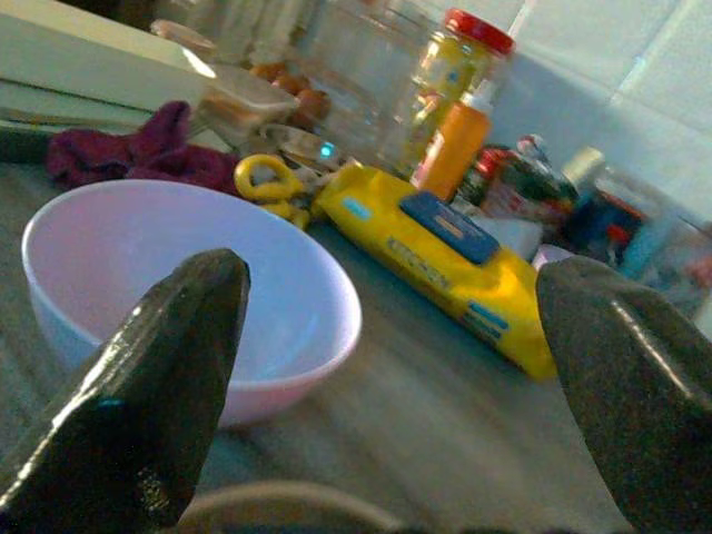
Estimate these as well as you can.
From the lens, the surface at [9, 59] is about 32.8 cm away.
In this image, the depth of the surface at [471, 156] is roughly 49.3 cm.
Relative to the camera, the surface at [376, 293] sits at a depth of 35.3 cm.
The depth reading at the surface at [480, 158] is 51.8 cm.
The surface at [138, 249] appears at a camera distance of 22.6 cm.
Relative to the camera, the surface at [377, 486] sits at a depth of 19.9 cm.
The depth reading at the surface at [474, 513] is 21.0 cm.
